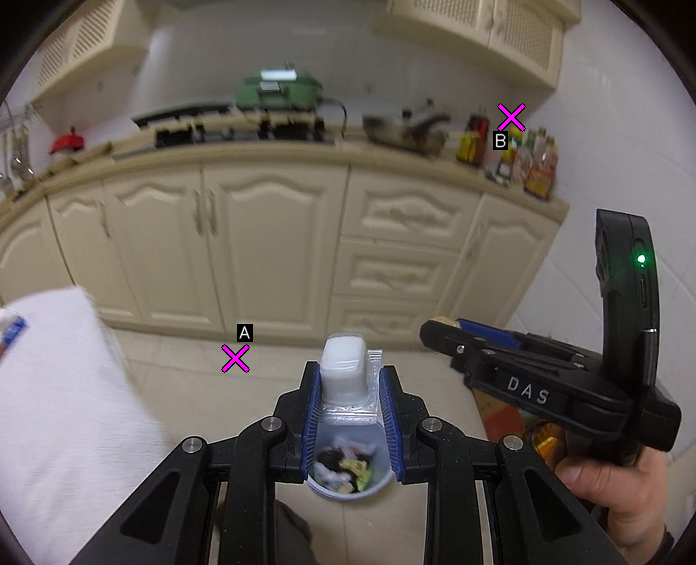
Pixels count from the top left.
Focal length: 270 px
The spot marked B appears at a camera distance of 101.4 cm.
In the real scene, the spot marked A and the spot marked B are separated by 179.8 cm, point to point.
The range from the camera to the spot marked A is 103.5 cm.
